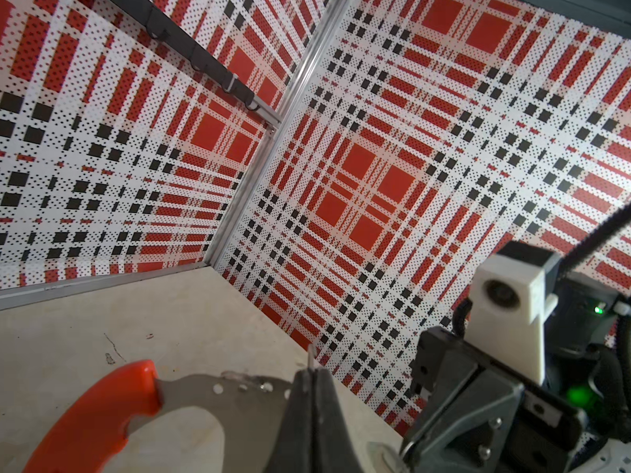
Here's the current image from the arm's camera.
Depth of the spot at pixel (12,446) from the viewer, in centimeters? 28.3
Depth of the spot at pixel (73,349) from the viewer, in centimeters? 39.6
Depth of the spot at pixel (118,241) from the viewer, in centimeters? 57.3
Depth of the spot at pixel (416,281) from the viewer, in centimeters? 68.5
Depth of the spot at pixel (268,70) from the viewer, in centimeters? 63.6
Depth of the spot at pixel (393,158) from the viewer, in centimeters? 68.9
